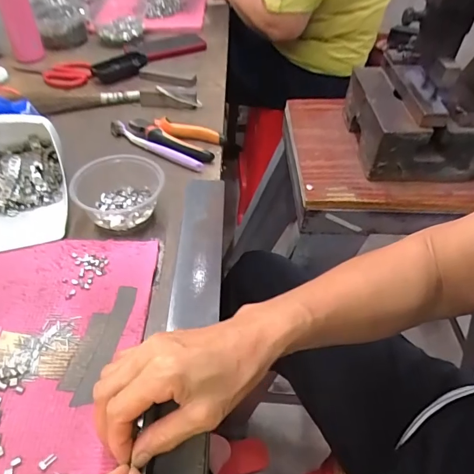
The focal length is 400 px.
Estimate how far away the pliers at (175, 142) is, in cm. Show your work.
Opposite edges: (128, 121), (211, 161)
Real size across the line of sight: about 13.6 cm
Size in pixels = sqrt((211 - 128)^2 + (161 - 121)^2) = 92 px
Depth = focal length * real size / size in pixels = 400 * 13.6 / 92 = 59.1 cm
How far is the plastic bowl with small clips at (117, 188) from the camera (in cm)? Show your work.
Opposite edges: (69, 186), (163, 186)
Real size across the line of sight: about 11.4 cm
Size in pixels = 163 - 69 = 94 px
Depth = focal length * real size / size in pixels = 400 * 11.4 / 94 = 48.5 cm
